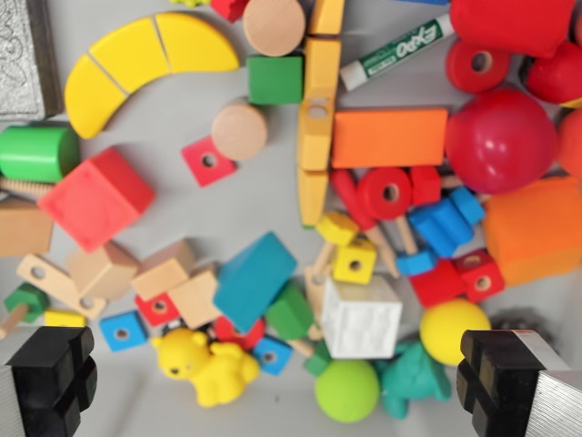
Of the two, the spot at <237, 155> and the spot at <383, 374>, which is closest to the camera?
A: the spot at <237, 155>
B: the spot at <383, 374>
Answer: A
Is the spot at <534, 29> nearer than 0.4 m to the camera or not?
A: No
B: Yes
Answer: B
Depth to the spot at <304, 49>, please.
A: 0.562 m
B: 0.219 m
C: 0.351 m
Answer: C
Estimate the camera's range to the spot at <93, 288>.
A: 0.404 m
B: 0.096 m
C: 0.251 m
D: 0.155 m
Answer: A
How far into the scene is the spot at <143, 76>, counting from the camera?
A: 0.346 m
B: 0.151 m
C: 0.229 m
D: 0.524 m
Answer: A
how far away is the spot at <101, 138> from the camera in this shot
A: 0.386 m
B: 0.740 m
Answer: A
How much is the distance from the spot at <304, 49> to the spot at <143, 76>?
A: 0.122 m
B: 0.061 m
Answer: A
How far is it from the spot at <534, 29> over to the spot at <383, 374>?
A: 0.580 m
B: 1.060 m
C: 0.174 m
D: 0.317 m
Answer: D
